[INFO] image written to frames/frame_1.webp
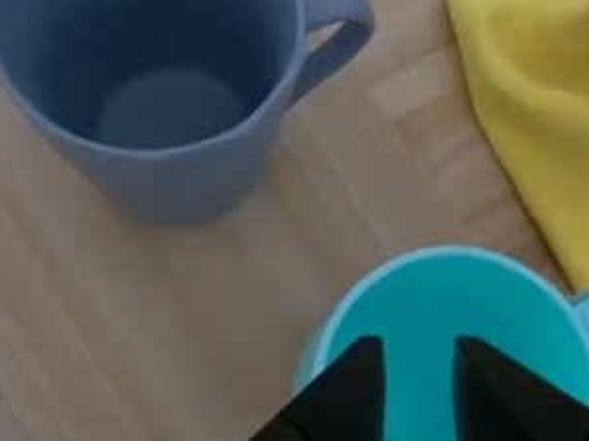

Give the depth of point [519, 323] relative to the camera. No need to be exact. The camera sees point [519, 323] at a depth of 8 inches.
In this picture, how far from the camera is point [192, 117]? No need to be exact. Point [192, 117] has a depth from the camera of 11 inches.
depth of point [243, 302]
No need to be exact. Measured from the camera, point [243, 302] is 10 inches away.
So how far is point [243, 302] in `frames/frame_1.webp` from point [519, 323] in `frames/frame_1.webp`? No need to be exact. The vector from point [243, 302] in `frames/frame_1.webp` to point [519, 323] in `frames/frame_1.webp` has a length of 5 inches.
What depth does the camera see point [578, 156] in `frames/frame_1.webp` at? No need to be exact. The distance between the camera and point [578, 156] in `frames/frame_1.webp` comes out to 13 inches.
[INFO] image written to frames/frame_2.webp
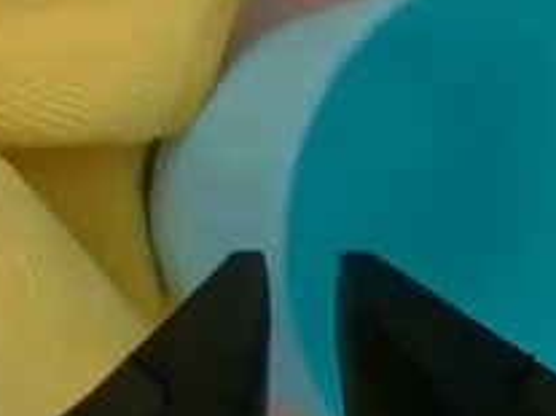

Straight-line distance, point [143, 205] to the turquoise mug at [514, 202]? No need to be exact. The distance of point [143, 205] from the turquoise mug at [514, 202] is about 3 inches.
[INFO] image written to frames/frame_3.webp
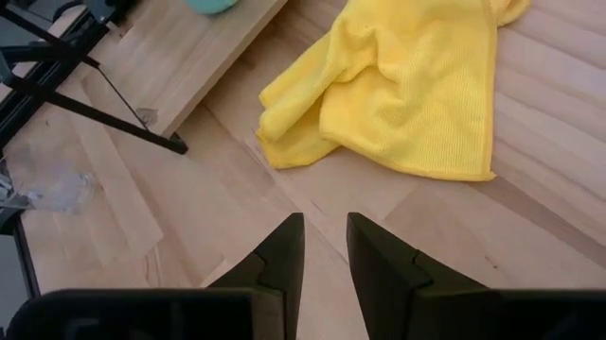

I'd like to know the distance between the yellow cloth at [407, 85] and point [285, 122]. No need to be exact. As the crow flies, the yellow cloth at [407, 85] to point [285, 122] is 4 inches.
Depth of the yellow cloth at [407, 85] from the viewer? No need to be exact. The range from the camera to the yellow cloth at [407, 85] is 10 inches.
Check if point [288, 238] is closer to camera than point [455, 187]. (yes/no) yes
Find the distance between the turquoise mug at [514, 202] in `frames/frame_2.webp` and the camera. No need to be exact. The camera is separated from the turquoise mug at [514, 202] in `frames/frame_2.webp` by 7 inches.
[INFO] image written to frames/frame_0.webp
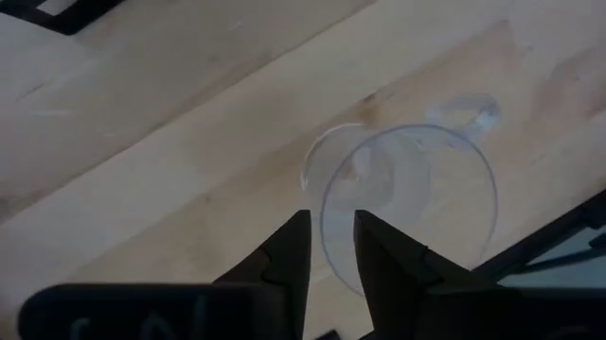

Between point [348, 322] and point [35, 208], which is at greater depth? Comparing how far point [348, 322] and point [35, 208] are from the camera, the farther is point [348, 322].
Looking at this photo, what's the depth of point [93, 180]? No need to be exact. Seen from the camera, point [93, 180] lies at a depth of 7 inches.
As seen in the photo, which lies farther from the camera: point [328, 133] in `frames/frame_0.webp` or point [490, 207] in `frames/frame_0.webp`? Ranking point [328, 133] in `frames/frame_0.webp` and point [490, 207] in `frames/frame_0.webp` by depth, the farther comes out as point [490, 207] in `frames/frame_0.webp`.
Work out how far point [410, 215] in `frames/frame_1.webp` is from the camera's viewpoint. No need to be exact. Point [410, 215] in `frames/frame_1.webp` lies at roughly 11 inches from the camera.
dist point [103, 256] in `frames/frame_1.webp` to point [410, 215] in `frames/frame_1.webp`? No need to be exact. The vector from point [103, 256] in `frames/frame_1.webp` to point [410, 215] in `frames/frame_1.webp` has a length of 5 inches.
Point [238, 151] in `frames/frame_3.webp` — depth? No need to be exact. Seen from the camera, point [238, 151] in `frames/frame_3.webp` lies at a depth of 14 inches.
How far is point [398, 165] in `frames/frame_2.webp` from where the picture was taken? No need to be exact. Along the camera's viewing axis, point [398, 165] in `frames/frame_2.webp` is 8 inches out.
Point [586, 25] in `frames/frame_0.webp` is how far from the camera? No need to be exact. From the lens, point [586, 25] in `frames/frame_0.webp` is about 9 inches away.
